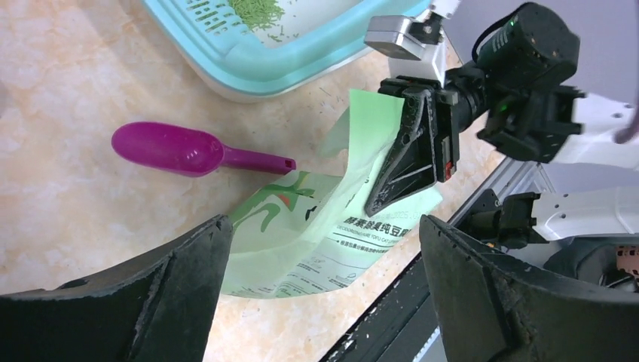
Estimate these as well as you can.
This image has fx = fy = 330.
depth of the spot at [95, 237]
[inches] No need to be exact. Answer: It's 15 in away.
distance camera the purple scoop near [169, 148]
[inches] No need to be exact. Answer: Close to 16 in.
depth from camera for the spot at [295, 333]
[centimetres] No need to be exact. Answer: Estimated at 46 cm.
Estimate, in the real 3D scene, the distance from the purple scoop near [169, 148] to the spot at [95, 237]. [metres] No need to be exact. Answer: Looks like 0.13 m.
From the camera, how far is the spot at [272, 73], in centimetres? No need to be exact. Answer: Looks like 38 cm.
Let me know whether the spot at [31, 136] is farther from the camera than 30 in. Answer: No.
